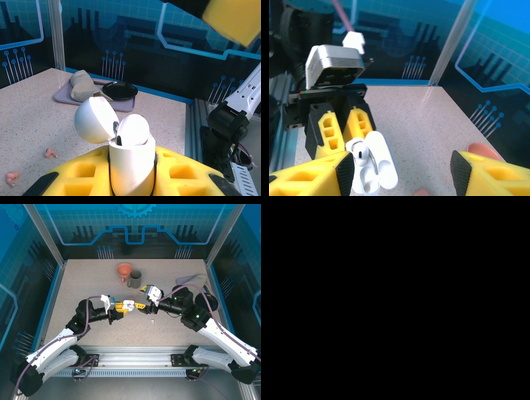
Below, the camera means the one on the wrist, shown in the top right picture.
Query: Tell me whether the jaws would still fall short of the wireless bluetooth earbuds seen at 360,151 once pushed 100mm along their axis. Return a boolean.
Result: false
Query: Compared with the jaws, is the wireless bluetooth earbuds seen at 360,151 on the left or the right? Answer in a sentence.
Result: For alignment with the wireless bluetooth earbuds seen at 360,151, the direction of travel is left.
